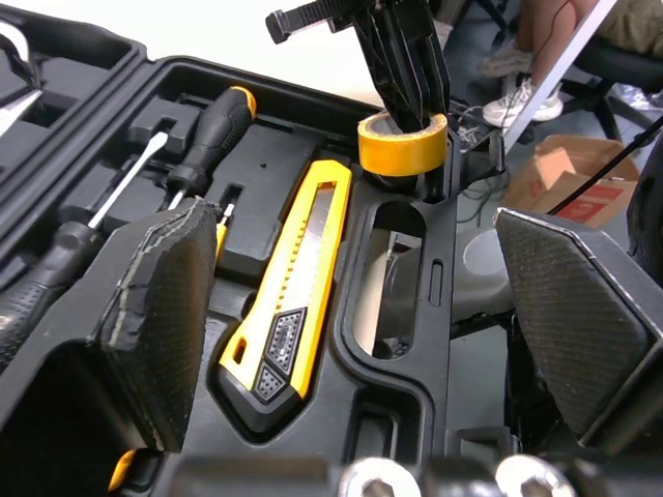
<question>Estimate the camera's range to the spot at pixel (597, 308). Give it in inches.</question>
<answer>2.6 inches</answer>
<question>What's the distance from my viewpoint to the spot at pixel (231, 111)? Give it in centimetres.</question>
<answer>22.9 centimetres</answer>
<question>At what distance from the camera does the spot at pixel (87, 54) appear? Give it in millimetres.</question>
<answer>248 millimetres</answer>
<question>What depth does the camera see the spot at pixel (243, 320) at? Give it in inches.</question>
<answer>7.1 inches</answer>
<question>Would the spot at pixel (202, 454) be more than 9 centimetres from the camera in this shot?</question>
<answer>yes</answer>
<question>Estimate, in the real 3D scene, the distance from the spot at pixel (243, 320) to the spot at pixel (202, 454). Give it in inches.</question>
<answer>2.2 inches</answer>
